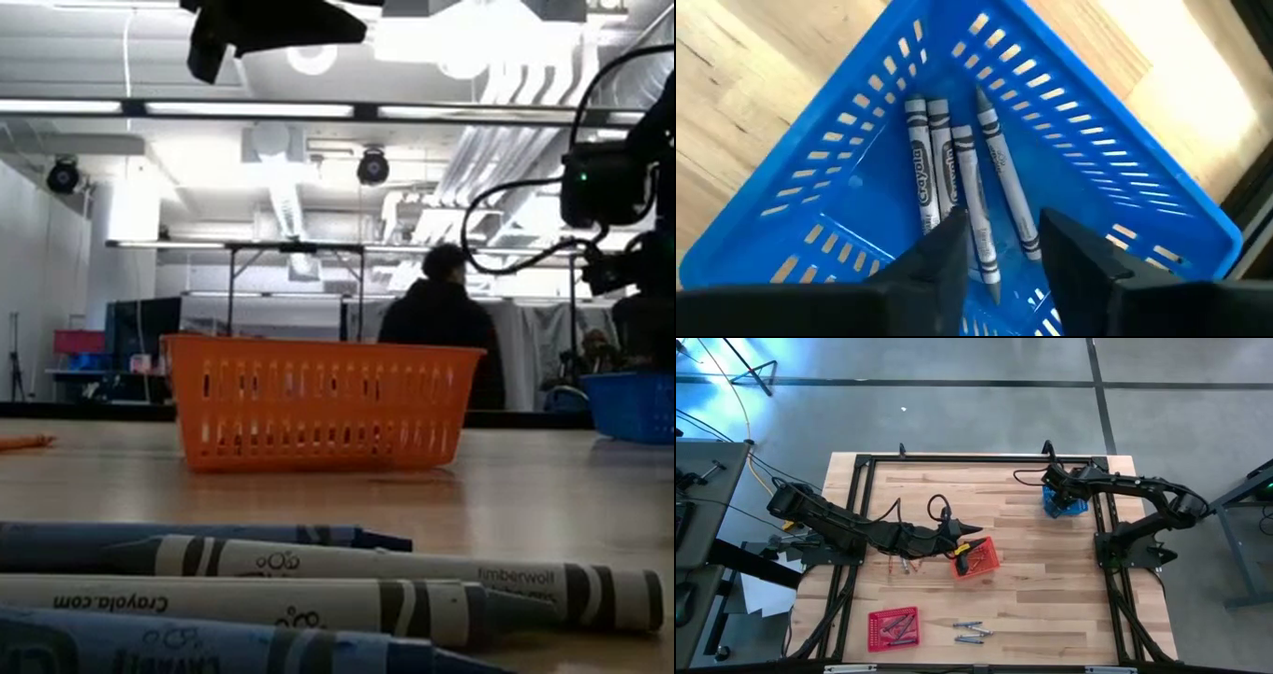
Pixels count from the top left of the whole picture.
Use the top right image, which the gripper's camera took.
[request] my fingertips and the blue basket near (1100, 159), less than 8 cm apart? Write 1 for yes and 0 for no.
[reply] 1
